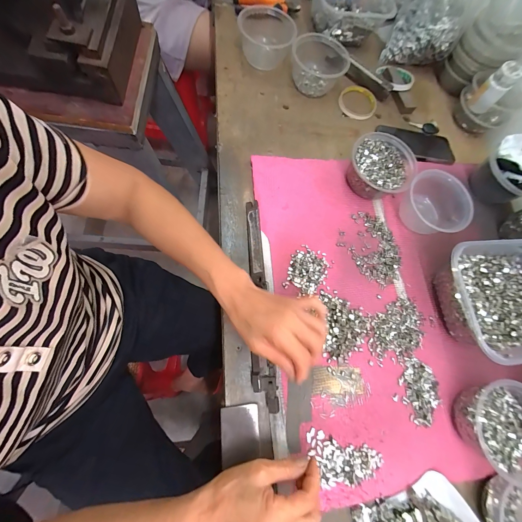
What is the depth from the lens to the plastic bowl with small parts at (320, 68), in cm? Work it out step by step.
Edge pixels: (317, 33), (317, 97)
Physical span across the view ≈ 13.3 cm
Span in pixels = 97 − 33 = 64 px
Focal length ≈ 260 px
Depth = focal length × physical span ÷ span in pixels = 260 × 13.3 ÷ 64 = 54.0 cm
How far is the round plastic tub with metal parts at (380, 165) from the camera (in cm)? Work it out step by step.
Edge pixels: (346, 169), (415, 169)
Physical span across the view ≈ 12.4 cm
Span in pixels = 415 − 346 = 69 px
Depth = focal length × physical span ÷ span in pixels = 260 × 12.4 ÷ 69 = 46.7 cm
